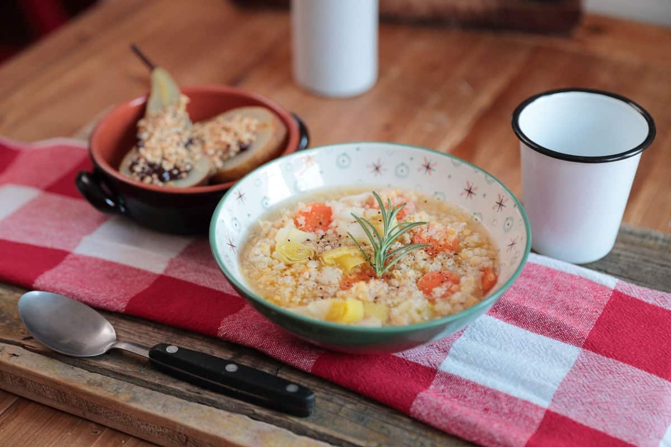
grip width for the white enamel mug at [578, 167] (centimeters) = 7.6
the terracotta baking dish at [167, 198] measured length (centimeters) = 16.0
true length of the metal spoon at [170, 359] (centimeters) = 18.8
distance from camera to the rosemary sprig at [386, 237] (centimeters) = 67.2
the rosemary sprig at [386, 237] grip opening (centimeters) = 4.8
